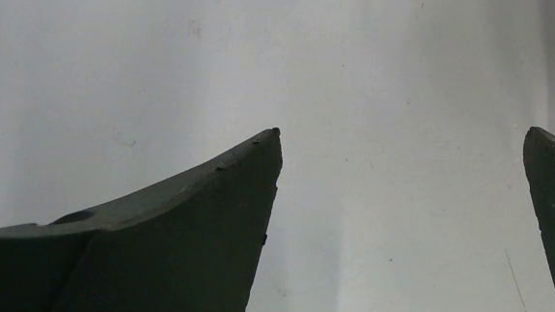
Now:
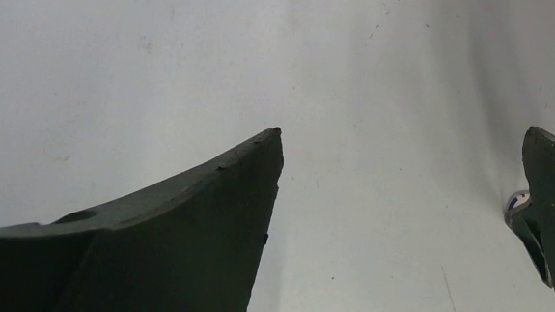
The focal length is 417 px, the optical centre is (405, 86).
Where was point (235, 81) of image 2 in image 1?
[284, 62]
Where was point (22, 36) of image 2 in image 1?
[86, 27]
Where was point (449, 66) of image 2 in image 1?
[510, 33]
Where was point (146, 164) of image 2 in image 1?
[204, 148]
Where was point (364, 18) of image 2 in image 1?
out of view
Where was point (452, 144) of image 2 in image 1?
[515, 119]
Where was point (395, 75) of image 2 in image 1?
[450, 47]
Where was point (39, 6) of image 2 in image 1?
out of view
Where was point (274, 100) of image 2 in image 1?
[324, 80]
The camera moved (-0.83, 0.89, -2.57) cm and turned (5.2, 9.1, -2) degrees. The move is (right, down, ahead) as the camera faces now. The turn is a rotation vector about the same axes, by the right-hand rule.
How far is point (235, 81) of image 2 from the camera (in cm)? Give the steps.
Match in image 1: (284, 62)
Lens distortion: small
Corrected for the turn = (284, 62) rotated by (-5.2, -9.1, 2) degrees = (209, 94)
Disparity in x = 209 − 235 = -26 px
Pixels from centre = 209 − 405 = -196 px
Depth = (focal length × move right − pixels from centre × move ahead) ÷ disparity = (417 × (-0.83) − (-196) × (-2.57)) ÷ (-26) = (-346.11 − 503.72) ÷ (-26) = -849.83 ÷ (-26) = 32.7 cm
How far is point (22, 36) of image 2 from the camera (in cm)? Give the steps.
Match in image 1: (86, 27)
Lens distortion: small
Corrected for the turn = (86, 27) rotated by (-5.2, -9.1, 2) degrees = (-28, 45)
Disparity in x = -28 − 22 = -50 px
Pixels from centre = -28 − 405 = -433 px
Depth = (focal length × move right − pixels from centre × move ahead) ÷ disparity = (417 × (-0.83) − (-433) × (-2.57)) ÷ (-50) = (-346.11 − 1112.81) ÷ (-50) = -1458.92 ÷ (-50) = 29.2 cm
